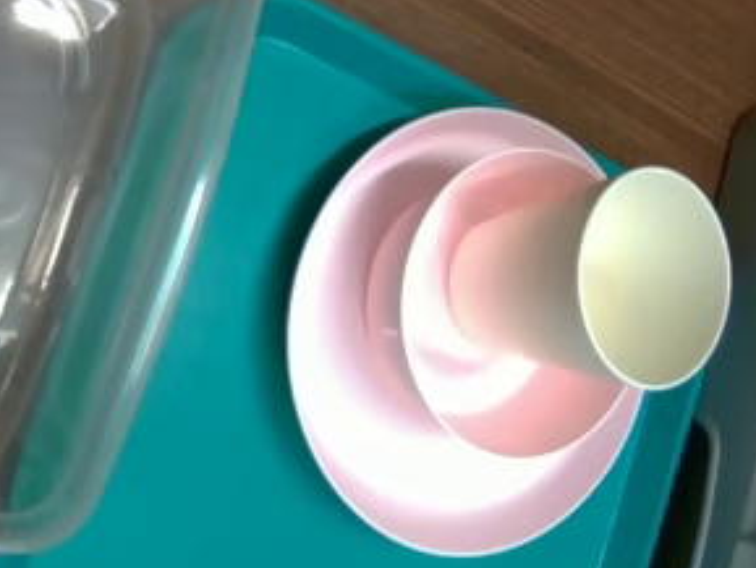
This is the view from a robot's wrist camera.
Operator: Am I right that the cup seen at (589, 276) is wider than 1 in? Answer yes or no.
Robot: yes
